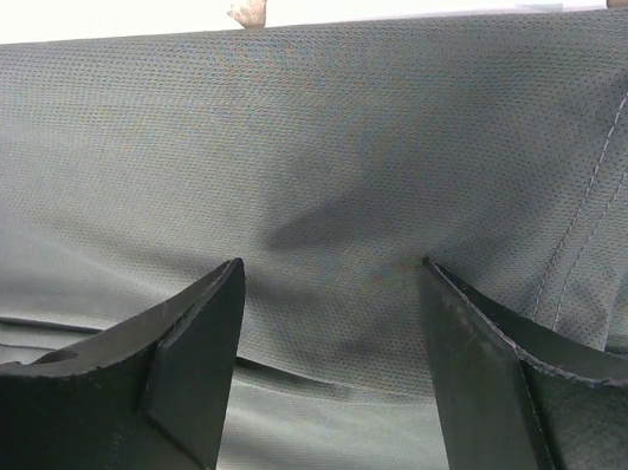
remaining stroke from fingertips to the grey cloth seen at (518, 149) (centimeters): 1.1
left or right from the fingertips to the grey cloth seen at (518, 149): right
